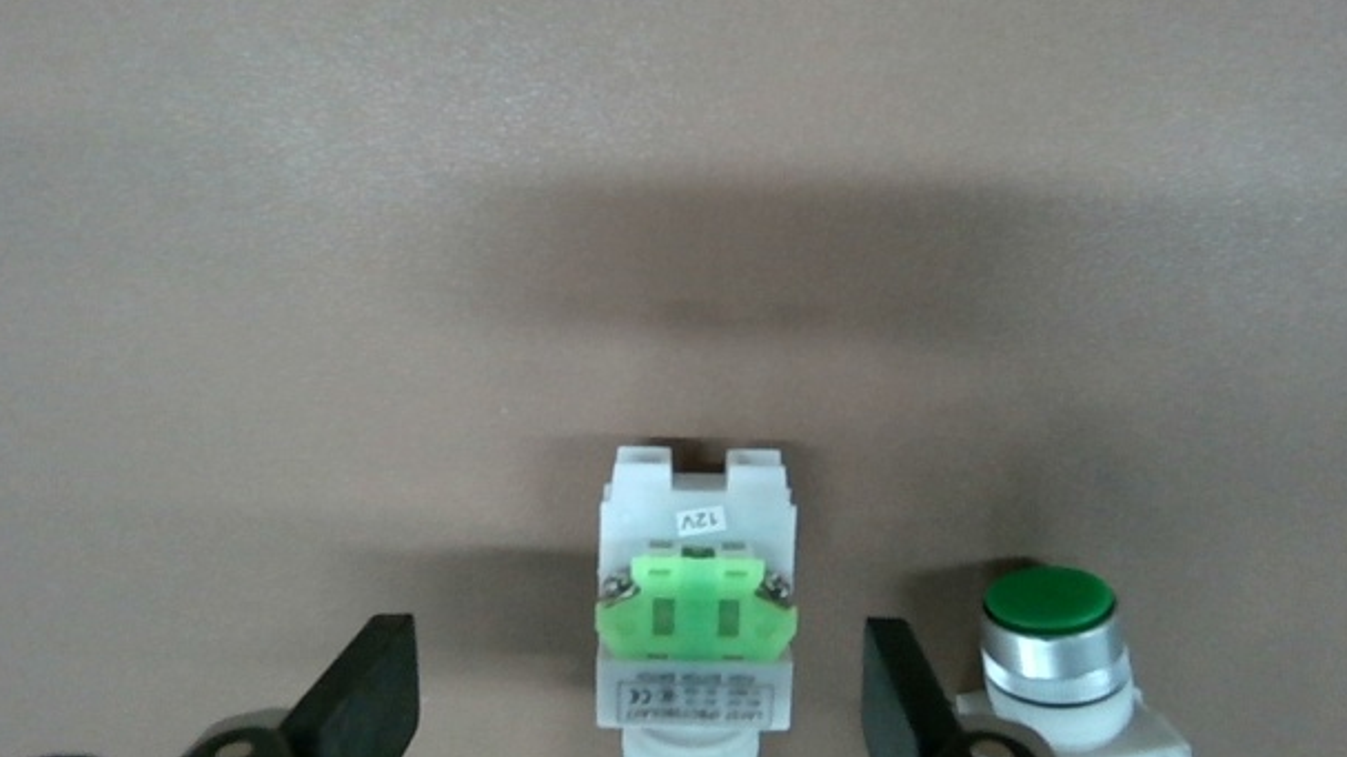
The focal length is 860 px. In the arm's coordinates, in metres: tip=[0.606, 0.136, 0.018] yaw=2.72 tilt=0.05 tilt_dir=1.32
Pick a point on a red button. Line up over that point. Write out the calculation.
Red button: at (691, 662)
Going straight down, the gripper lands at: (638, 674)
Offset right in the image: about 0.010 m
Offset up in the image: about 0.004 m
Image right, in the arm's axes = (cos(yaw), sin(yaw)) = (cos(2.72), sin(2.72)) = (-0.912, 0.409)
Image up, in the arm's axes = (-sin(yaw), cos(yaw)) = (-0.409, -0.912)
Move = offset right * image right + offset up * image up = 0.010 * (-0.912, 0.409) + 0.004 * (-0.409, -0.912) = (-0.011, 0.000) m
Target = tip + move = (0.606, 0.136) + (-0.011, 0.000) = (0.595, 0.136) m
Distance to move = sqrt((-0.011)^2 + 0.000^2) = 0.011 m
Lined up already (within 0.02 m)? 0.011 < 0.02, so yes
